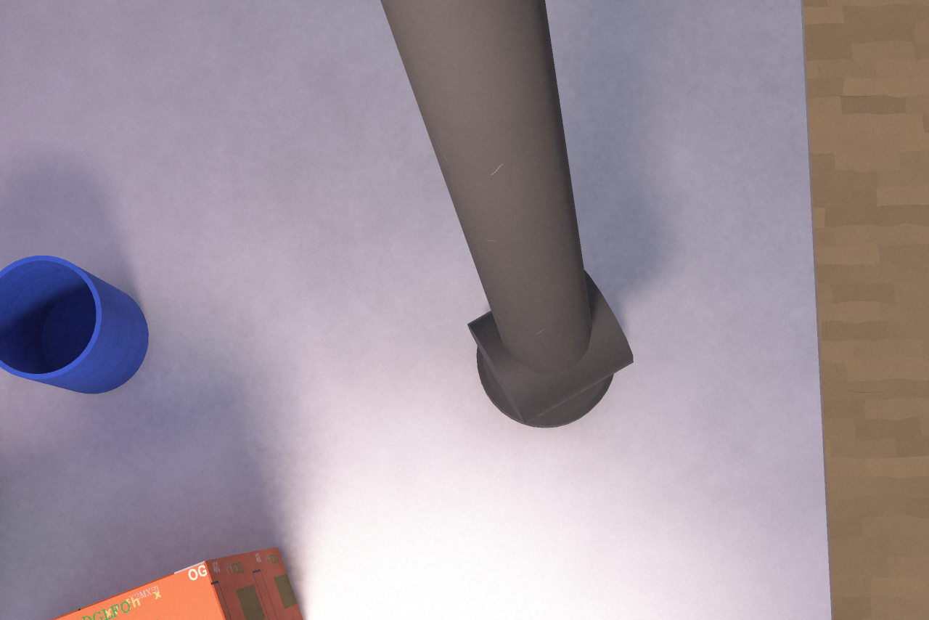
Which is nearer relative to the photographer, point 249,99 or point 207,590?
point 207,590

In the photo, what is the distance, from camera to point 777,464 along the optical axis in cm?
86.0

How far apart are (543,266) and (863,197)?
4.281 ft

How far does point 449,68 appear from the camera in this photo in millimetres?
425

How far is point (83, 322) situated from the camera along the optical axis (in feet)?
2.89

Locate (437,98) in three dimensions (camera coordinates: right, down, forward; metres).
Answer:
(-0.009, -0.068, 0.451)

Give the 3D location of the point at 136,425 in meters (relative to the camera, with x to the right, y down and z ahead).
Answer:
(-0.206, 0.072, 0.874)

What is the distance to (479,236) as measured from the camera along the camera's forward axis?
567 mm

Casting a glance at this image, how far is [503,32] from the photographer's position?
0.41 metres

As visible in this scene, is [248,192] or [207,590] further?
[248,192]

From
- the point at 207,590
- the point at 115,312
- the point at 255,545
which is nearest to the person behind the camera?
the point at 207,590

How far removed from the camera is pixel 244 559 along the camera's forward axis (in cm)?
74.3

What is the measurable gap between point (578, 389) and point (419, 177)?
0.20m

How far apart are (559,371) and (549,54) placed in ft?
1.02

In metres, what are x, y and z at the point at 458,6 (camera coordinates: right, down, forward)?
(-0.002, -0.085, 0.391)

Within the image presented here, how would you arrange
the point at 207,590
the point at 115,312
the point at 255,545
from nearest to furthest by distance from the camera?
the point at 207,590, the point at 115,312, the point at 255,545

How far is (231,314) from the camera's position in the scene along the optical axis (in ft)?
2.89

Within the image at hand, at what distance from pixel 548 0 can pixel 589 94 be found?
69 millimetres

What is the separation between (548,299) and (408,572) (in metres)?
0.29

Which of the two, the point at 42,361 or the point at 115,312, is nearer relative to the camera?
the point at 115,312

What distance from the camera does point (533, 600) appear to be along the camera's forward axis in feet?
2.80

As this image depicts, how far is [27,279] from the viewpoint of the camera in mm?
812

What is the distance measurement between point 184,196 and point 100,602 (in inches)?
12.68
